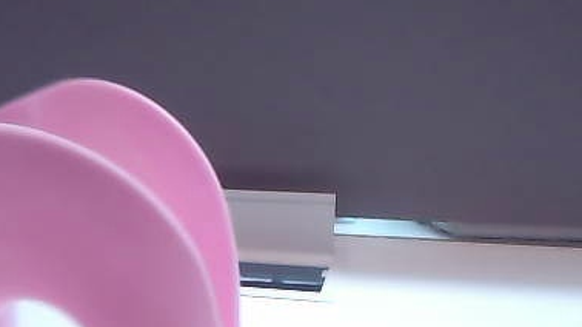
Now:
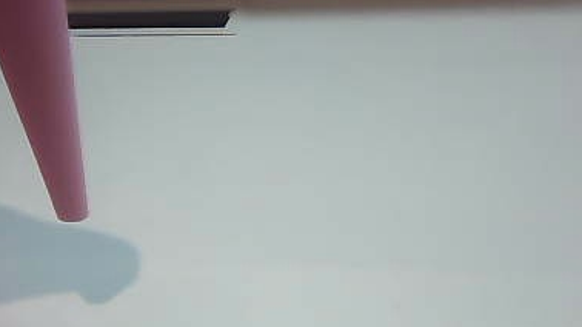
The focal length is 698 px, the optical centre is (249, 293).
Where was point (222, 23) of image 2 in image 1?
[318, 287]
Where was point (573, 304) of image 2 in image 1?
out of view
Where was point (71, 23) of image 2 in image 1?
hidden
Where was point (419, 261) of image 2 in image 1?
out of view
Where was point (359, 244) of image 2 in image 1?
out of view
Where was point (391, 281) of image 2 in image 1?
out of view
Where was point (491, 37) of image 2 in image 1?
out of view
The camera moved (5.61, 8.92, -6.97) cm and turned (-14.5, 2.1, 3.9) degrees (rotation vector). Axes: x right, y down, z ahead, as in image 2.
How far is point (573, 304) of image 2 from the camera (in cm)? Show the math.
In image 1: out of view, so can't triangulate
Depth ≈ 30.6 cm
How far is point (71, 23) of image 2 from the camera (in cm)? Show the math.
In image 1: hidden, so can't triangulate
Depth ≈ 67.9 cm
